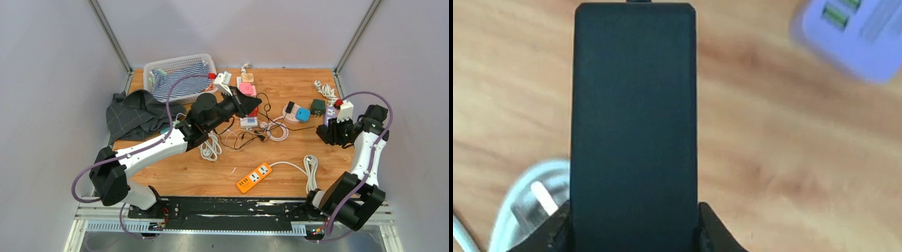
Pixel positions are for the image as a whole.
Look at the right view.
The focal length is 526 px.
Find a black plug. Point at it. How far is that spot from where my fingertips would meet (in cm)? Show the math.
Where the fingertips would meet: pixel (637, 213), depth: about 14.9 cm
Black plug: pixel (634, 134), depth: about 12.4 cm
Ahead = object depth - fingertip depth = 12.4 - 14.9 = -2.5 cm
Right of the fingertips: about 0.0 cm
Down from the fingertips: about -2.2 cm
Straight-line distance = sqrt(ahead^2 + right^2 + down^2) = sqrt((-2.5)^2 + 0.0^2 + (-2.2)^2) = 3.3 cm
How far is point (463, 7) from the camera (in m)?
0.272
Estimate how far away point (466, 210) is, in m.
0.288
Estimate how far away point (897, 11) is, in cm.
22.8
